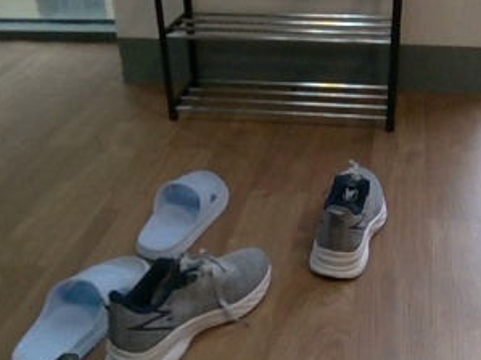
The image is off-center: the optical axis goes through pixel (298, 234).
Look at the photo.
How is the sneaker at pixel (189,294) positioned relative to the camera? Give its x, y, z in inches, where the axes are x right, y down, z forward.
[-5.6, 3.1, 33.2]
